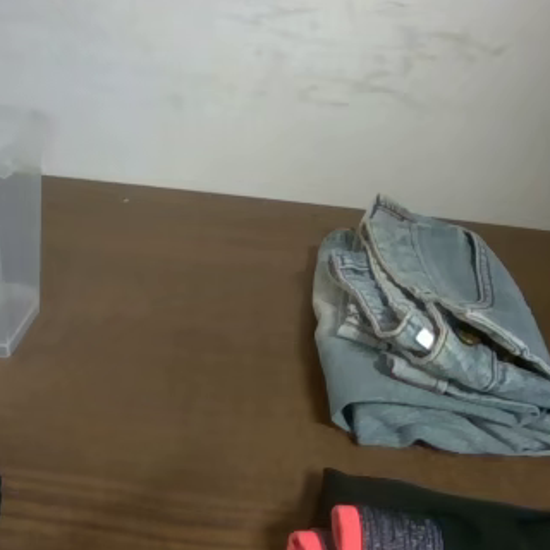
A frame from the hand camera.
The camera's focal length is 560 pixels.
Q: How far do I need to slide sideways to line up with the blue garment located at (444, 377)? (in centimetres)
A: Approximately 10.4 cm right.
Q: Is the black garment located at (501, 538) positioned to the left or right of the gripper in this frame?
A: Should be right.
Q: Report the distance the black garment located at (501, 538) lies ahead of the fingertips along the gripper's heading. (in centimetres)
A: About 10.0 cm, forward only.
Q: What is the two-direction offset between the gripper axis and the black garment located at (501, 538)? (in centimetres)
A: You'd move 10.4 cm right and 14.0 cm down.
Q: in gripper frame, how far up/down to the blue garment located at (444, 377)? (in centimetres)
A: The gripper should go 12.1 cm down.
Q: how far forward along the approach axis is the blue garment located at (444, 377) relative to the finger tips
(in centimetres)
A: Approx. 19.2 cm.
